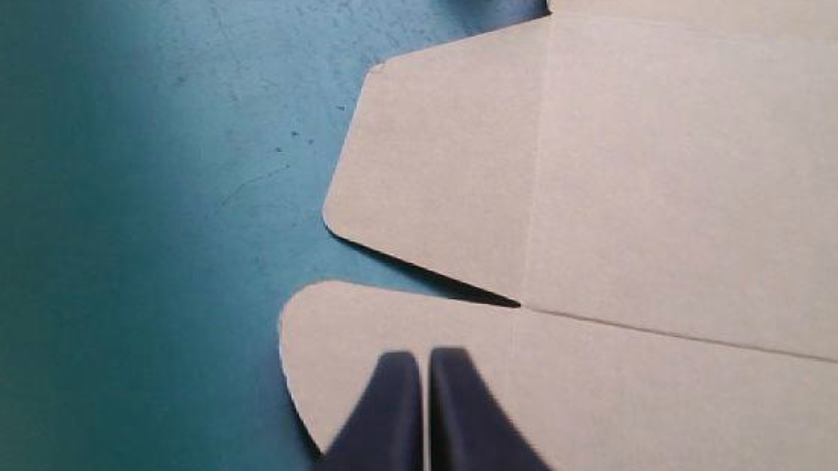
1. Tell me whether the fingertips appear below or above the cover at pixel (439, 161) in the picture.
below
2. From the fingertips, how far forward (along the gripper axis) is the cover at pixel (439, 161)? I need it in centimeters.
25.7
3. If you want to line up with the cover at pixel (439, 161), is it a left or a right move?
right
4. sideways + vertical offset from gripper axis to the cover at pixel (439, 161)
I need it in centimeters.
1.2 right and 3.9 down
